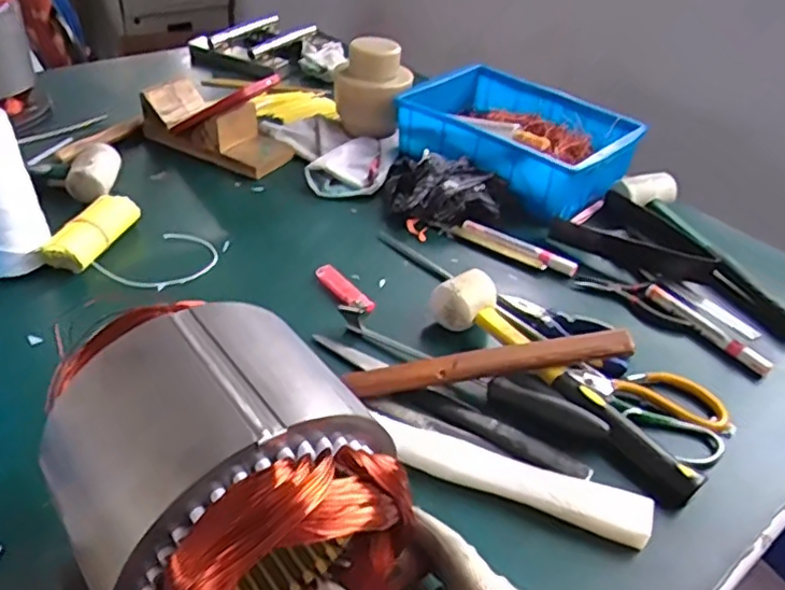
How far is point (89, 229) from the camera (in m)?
0.68
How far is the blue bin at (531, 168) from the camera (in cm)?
91.1
